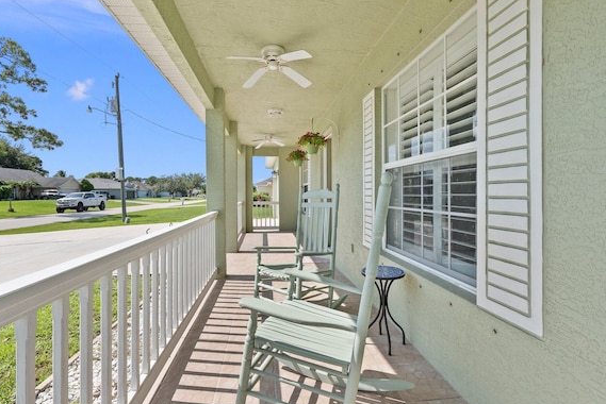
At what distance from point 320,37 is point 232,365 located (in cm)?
282

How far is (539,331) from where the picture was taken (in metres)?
1.35

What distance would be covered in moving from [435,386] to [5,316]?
207cm

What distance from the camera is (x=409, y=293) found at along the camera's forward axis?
2.48 meters

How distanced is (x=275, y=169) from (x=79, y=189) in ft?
40.1

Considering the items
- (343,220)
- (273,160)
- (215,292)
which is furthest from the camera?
(273,160)

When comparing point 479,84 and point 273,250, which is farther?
point 273,250

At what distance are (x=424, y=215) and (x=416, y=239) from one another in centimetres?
24

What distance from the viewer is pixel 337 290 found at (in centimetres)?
369

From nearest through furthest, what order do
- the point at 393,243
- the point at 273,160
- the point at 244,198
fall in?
1. the point at 393,243
2. the point at 244,198
3. the point at 273,160

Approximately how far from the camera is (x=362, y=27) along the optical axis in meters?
2.79

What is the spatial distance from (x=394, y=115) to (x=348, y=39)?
834 mm

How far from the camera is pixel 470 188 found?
1.89 m

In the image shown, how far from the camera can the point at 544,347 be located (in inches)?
52.7

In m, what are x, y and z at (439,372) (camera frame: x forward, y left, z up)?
(2.06, -0.85, -1.06)

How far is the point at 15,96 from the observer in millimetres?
2114

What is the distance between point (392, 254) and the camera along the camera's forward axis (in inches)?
111

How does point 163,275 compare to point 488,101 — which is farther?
point 163,275

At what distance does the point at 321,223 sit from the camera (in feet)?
10.1

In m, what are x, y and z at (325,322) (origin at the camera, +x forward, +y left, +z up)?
(1.32, -0.09, -0.49)

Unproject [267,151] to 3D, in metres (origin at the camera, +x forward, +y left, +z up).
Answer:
(9.72, 1.07, 1.52)

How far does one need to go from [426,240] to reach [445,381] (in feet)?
2.96
